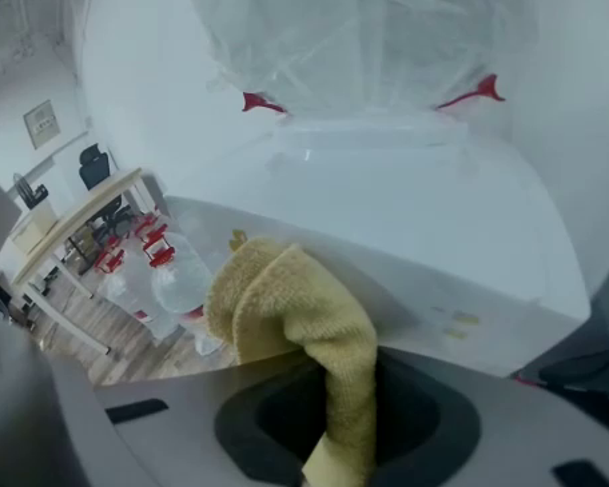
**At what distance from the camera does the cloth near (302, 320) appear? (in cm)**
9 cm

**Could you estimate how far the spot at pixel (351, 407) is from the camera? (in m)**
0.08 m

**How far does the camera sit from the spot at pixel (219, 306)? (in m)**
0.10 m

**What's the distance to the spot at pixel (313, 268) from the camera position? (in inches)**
4 in

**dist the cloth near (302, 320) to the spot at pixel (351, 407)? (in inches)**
2 in

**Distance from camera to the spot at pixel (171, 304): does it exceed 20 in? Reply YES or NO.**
YES

